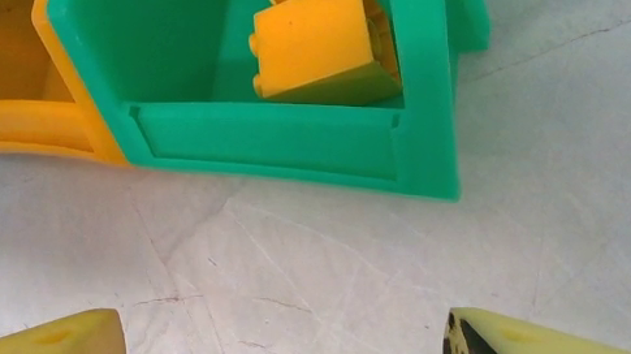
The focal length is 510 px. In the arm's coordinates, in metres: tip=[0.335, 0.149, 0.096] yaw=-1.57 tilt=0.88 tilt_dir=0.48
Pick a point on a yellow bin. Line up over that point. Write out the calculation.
Yellow bin: pixel (1, 82)
Going straight down, the gripper lands at: (412, 318)
Offset right in the image: about -0.194 m
Offset up in the image: about 0.115 m
Image right, in the arm's axes = (cos(yaw), sin(yaw)) = (cos(-1.57), sin(-1.57)) = (0.001, -1.000)
Image up, in the arm's axes = (-sin(yaw), cos(yaw)) = (1.000, 0.001)
Move = offset right * image right + offset up * image up = -0.194 * (0.001, -1.000) + 0.115 * (1.000, 0.001) = (0.115, 0.194) m
Target = tip + move = (0.335, 0.149) + (0.115, 0.194) = (0.450, 0.343) m
Length of the move = sqrt(0.115^2 + 0.194^2) = 0.226 m
Lined up before moving (within 0.02 m)? 0.226 >= 0.02, so no
